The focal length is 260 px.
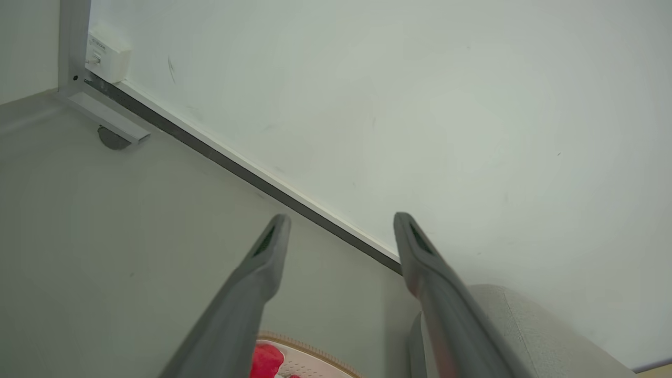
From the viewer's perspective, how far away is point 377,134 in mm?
644

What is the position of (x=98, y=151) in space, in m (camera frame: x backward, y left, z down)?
(-0.561, 0.541, -0.112)

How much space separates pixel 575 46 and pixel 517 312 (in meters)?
0.56

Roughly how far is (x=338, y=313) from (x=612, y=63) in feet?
2.73

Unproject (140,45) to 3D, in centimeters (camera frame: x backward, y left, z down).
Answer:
(-58.6, 46.7, -37.1)

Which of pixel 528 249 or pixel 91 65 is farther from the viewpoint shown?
pixel 528 249

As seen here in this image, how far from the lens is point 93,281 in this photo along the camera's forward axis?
418 mm

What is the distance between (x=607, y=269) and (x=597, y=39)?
0.74 meters

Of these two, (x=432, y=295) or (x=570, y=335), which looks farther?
(x=570, y=335)

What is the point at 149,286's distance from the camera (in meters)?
0.46

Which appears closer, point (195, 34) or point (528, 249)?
point (195, 34)

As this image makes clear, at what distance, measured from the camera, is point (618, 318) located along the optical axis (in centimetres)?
93.1

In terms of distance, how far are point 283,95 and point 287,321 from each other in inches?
20.97

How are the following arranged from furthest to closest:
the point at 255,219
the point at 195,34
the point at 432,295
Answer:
the point at 255,219, the point at 195,34, the point at 432,295

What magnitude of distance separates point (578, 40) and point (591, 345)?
2.268ft

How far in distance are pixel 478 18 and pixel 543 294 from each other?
0.95 metres

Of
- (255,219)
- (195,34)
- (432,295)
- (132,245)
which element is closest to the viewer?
(432,295)

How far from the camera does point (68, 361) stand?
0.34 m

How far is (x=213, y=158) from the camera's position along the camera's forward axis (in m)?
0.74

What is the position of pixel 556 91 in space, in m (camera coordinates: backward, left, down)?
(-0.536, -0.479, -0.238)

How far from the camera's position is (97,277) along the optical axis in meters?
0.42

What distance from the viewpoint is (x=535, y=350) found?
467 mm

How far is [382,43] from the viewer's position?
528 mm
